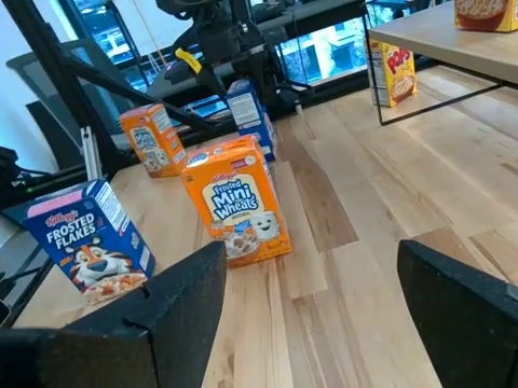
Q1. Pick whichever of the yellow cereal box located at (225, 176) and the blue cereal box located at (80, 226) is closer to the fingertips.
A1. The yellow cereal box

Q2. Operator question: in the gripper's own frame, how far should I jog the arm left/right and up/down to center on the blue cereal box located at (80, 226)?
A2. 8.3 inches left and 3.7 inches down

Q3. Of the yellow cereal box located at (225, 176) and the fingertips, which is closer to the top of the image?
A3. The yellow cereal box located at (225, 176)

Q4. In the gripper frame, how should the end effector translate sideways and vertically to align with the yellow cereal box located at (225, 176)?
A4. 2.5 inches left and 1.6 inches down

